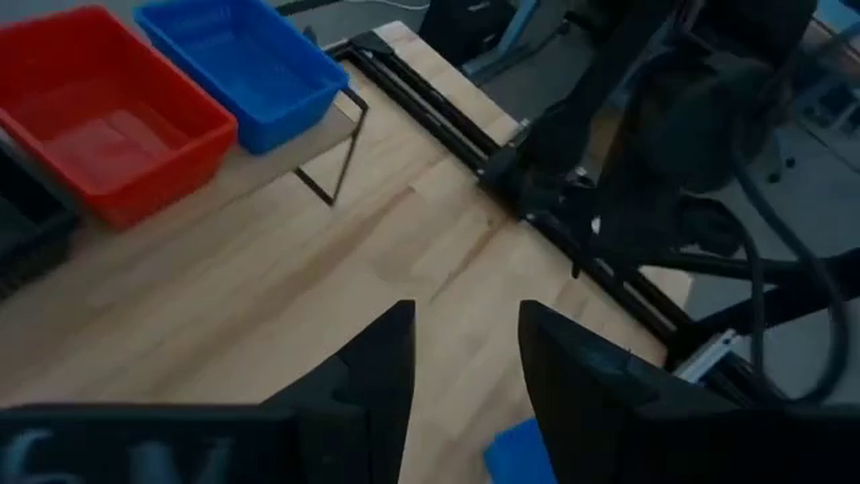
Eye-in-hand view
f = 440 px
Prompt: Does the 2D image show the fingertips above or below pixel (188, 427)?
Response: Above.

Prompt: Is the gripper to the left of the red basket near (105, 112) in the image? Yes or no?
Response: No.

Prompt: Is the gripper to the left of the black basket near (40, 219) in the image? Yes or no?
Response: No.

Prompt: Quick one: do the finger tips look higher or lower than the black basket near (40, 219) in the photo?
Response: Lower.

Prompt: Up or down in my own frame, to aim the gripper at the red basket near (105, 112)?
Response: Up.

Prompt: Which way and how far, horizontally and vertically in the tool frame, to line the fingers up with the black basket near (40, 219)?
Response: Left: 26.9 centimetres / down: 2.5 centimetres.

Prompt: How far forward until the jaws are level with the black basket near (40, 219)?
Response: 17.5 centimetres.

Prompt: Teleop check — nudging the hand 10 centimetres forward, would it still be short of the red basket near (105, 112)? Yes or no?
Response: Yes.

